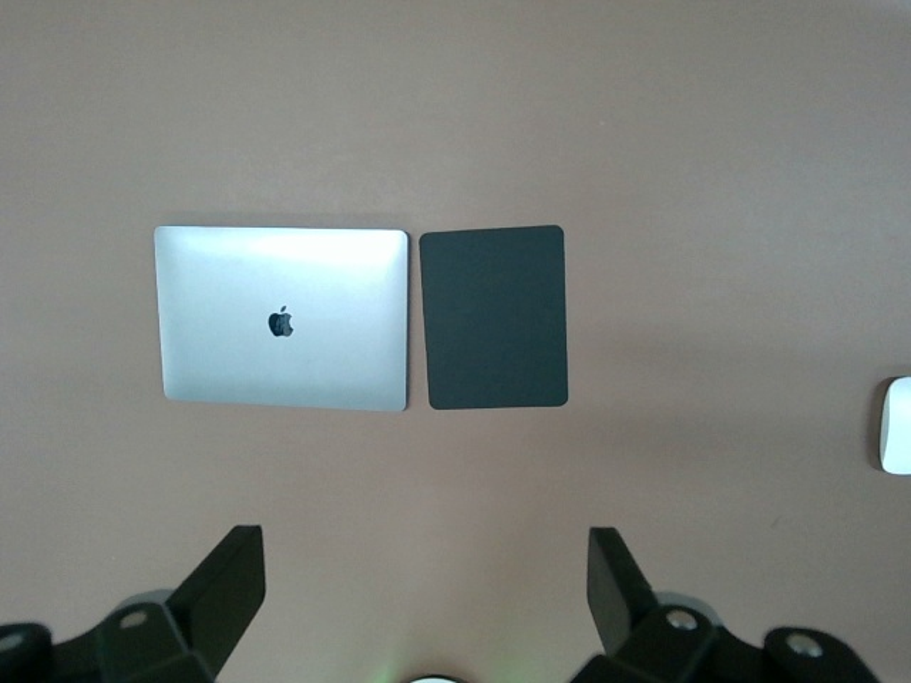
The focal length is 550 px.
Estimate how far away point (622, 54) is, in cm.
58.5
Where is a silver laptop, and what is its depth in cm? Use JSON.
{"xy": [279, 316], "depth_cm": 65.1}
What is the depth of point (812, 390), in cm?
62.5
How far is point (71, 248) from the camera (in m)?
0.663
